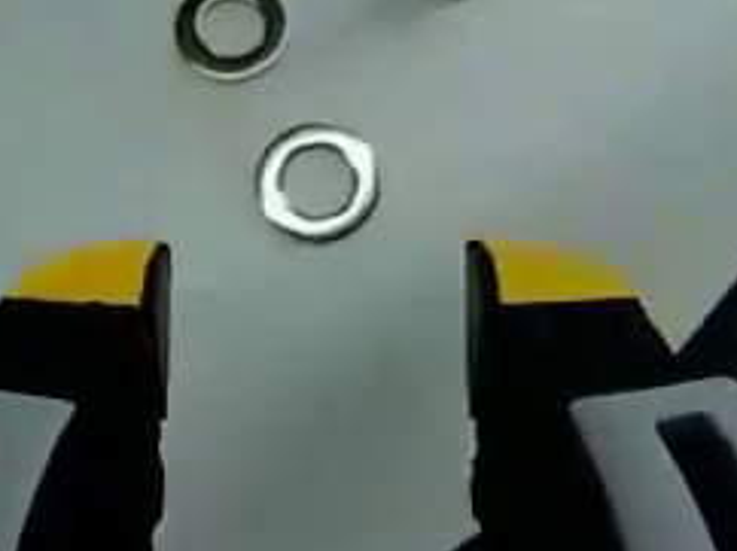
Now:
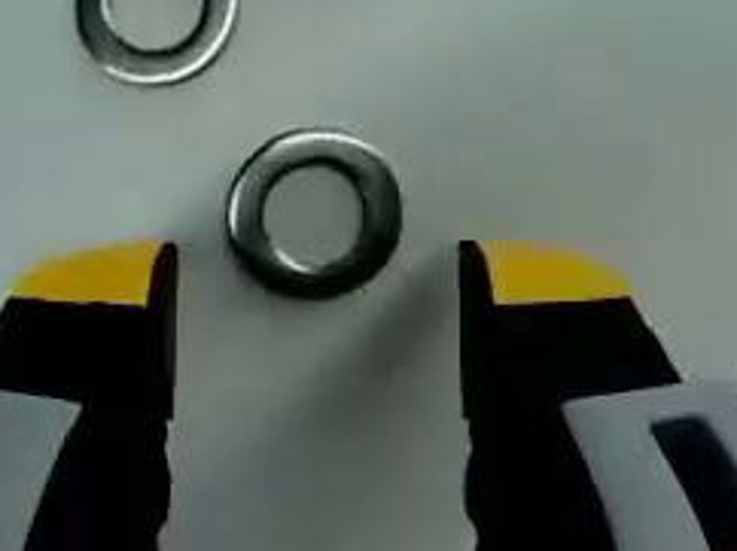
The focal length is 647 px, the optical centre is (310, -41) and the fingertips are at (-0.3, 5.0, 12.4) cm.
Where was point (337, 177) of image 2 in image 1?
[339, 160]
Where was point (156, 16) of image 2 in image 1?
[231, 36]
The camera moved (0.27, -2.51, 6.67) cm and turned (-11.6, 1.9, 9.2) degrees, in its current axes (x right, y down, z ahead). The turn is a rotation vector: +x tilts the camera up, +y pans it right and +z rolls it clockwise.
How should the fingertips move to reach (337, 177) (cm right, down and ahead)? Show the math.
Same point in image 1: (339, 160)
Lens distortion: small
With the camera's turn undone = (339, 160) rotated by (11.6, -1.9, -9.2) degrees = (337, 18)
Parallax in y = 18 - 177 = -159 px
Pixels from centre = 18 - (-41) = 59 px
Depth = (focal length * move down - pixels from centre * move ahead) / parallax = (647 * (-2.51) - 59 * 6.67) / (-159) = (-1623.97 - 393.53) / (-159) = -2017.5 / (-159) = 12.7 cm
Right of the camera: about 0.5 cm
Down from the camera: about 4.4 cm
From the fingertips = (right, down, depth) - fingertips = (0.5, 4.4, 12.7) - (-0.3, 5.0, 12.4) = (0.8, -0.6, 0.3) cm
Between the fingers? yes
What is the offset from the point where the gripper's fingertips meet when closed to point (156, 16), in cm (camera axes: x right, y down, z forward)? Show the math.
Same point in image 1: (231, 36)
Lens distortion: small
With the camera's turn undone = (231, 36) rotated by (11.6, -1.9, -9.2) degrees = (212, -82)
Parallax in y = -82 - 16 = -98 px
Pixels from centre = -82 - (-41) = -41 px
Depth = (focal length * move down - pixels from centre * move ahead) / parallax = (647 * (-2.51) - (-41) * 6.67) / (-98) = (-1623.97 - (-273.47)) / (-98) = -1350.5 / (-98) = 13.8 cm
Right of the camera = (x - centre x) * depth / focal length = (156 - 310) * 13.8 / 647 = -3.3 cm
Down from the camera = (y - centre y) * depth / focal length = (16 - (-41)) * 13.8 / 647 = 1.2 cm
From the fingertips = (right, down, depth) - fingertips = (-3.3, 1.2, 13.8) - (-0.3, 5.0, 12.4) = (-3.0, -3.8, 1.4) cm
Between the fingers? no
